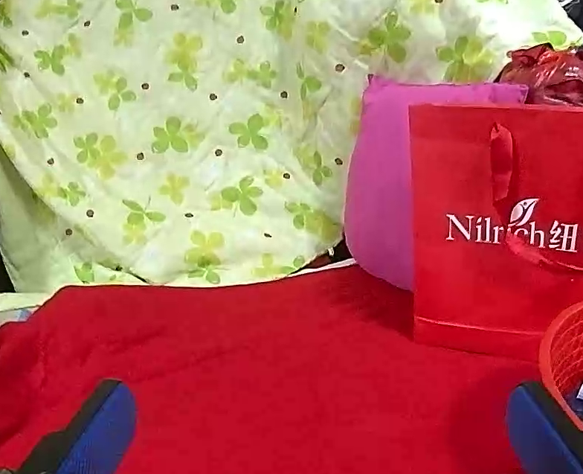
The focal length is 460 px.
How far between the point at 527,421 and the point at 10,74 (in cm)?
127.3

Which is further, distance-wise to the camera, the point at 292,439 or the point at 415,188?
the point at 415,188

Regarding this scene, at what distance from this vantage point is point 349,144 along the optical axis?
997 millimetres

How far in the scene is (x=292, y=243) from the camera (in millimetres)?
1069

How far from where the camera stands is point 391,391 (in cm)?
55.3

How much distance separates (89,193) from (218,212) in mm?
320

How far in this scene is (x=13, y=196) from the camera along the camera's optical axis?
103.2cm

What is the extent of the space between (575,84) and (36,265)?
1.25 m

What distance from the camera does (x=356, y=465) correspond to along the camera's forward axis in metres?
0.45

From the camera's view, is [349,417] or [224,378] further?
[224,378]

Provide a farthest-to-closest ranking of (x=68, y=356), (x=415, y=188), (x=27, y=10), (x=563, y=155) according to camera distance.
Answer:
(x=27, y=10), (x=68, y=356), (x=415, y=188), (x=563, y=155)

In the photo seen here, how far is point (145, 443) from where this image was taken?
1.744ft

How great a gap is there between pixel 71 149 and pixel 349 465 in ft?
3.17

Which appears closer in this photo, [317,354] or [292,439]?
[292,439]

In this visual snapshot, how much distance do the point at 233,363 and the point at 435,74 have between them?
62.7 centimetres

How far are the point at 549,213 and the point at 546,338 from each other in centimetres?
17.6

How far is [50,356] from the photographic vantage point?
27.49 inches

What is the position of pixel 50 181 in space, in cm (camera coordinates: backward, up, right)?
(-96.8, 13.5, -57.3)

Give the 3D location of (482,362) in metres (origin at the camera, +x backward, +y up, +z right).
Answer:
(-0.559, -0.169, 0.257)

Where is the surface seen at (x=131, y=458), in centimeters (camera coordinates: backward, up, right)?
(-50.8, -28.0, -20.9)

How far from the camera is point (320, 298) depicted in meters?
0.83

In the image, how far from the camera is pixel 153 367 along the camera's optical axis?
696 mm

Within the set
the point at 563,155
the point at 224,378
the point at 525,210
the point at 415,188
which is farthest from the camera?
the point at 224,378
